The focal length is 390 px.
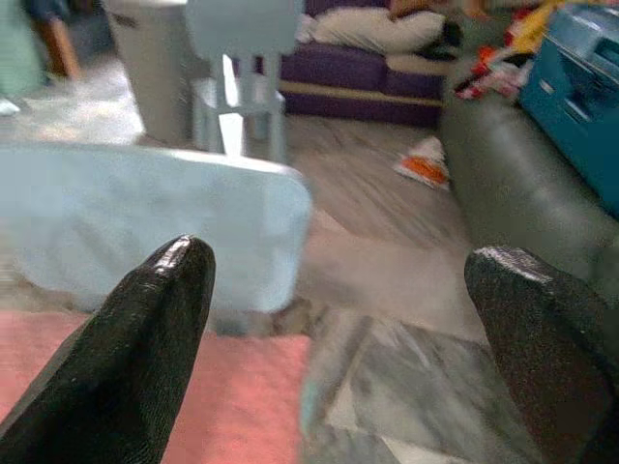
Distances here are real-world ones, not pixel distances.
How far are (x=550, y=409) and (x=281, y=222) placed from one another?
1.276 feet

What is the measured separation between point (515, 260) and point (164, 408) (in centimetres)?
7.7

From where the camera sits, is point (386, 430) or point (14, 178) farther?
point (386, 430)

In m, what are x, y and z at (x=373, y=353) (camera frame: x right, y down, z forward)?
(0.170, 0.322, 1.024)

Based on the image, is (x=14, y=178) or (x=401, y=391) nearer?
(x=14, y=178)

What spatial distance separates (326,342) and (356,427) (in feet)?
0.734

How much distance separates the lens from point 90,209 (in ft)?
1.511

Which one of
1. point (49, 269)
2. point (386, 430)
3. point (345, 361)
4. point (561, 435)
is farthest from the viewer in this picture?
point (345, 361)

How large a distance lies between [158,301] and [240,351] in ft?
1.425

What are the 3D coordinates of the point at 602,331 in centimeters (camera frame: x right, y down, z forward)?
(4.7, 1.6, 6.3)

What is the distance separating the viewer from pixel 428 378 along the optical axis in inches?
38.46

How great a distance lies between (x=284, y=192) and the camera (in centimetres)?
43.5

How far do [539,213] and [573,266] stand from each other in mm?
145

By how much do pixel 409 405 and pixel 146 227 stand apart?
75.2 centimetres

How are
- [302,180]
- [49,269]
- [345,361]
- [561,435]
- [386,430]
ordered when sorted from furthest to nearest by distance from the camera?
1. [345,361]
2. [386,430]
3. [49,269]
4. [302,180]
5. [561,435]

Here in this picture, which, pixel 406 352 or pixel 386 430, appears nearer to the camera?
pixel 386 430

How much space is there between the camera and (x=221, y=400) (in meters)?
0.424

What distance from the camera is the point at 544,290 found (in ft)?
0.240

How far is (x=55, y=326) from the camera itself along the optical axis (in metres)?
0.486

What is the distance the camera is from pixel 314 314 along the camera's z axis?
1108 millimetres

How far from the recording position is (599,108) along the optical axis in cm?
81.8

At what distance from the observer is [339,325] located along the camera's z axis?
108.4 centimetres

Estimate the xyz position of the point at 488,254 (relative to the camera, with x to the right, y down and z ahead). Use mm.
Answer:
(42, 6, 92)
